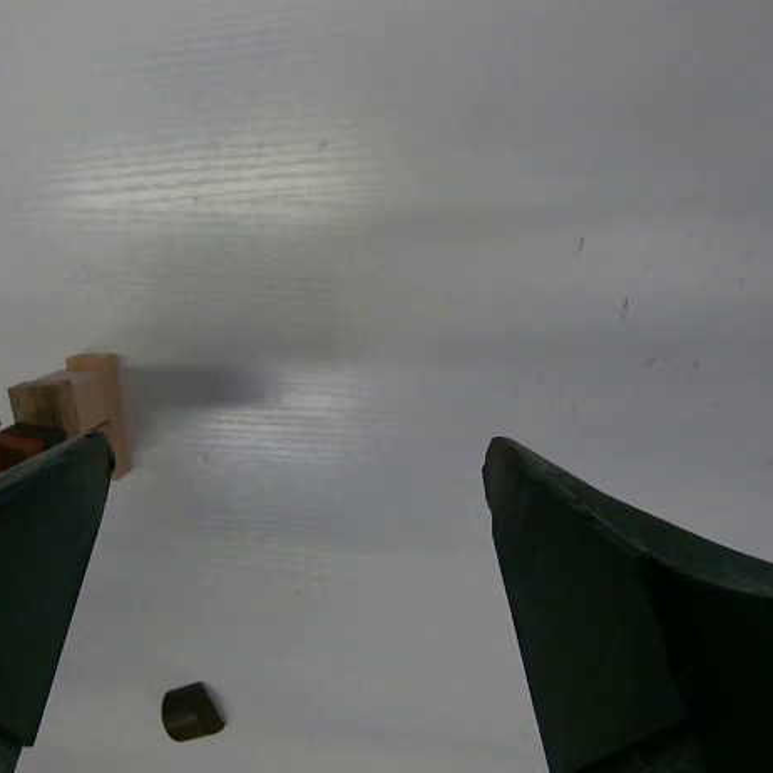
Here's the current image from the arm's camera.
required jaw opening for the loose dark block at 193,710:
4 cm.
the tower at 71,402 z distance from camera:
34 cm.
